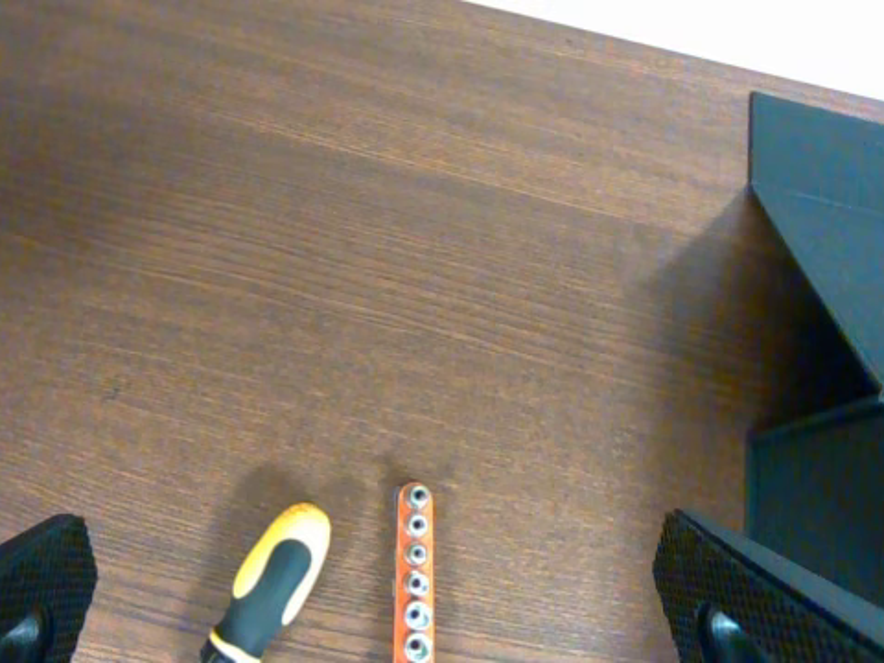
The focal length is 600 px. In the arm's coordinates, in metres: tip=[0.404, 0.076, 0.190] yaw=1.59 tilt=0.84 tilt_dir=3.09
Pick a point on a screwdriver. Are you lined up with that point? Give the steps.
Screwdriver: pixel (286, 558)
Going straight down, the gripper lands at: (344, 561)
Error right in the image: about -0.025 m
Error up in the image: about 0.000 m
Image right, in the arm's axes = (cos(yaw), sin(yaw)) = (cos(1.59), sin(1.59)) = (-0.019, 1.000)
Image up, in the arm's axes = (-sin(yaw), cos(yaw)) = (-1.000, -0.019)
Move = error right * image right + error up * image up = -0.025 * (-0.019, 1.000) + 0.000 * (-1.000, -0.019) = (0.000, -0.025) m
Goal = tip + move = (0.404, 0.076) + (0.000, -0.025) = (0.404, 0.051) m
Length of the move = sqrt(0.000^2 + (-0.025)^2) = 0.025 m
Lined up (within 0.02 m)? 0.025 >= 0.02, so no
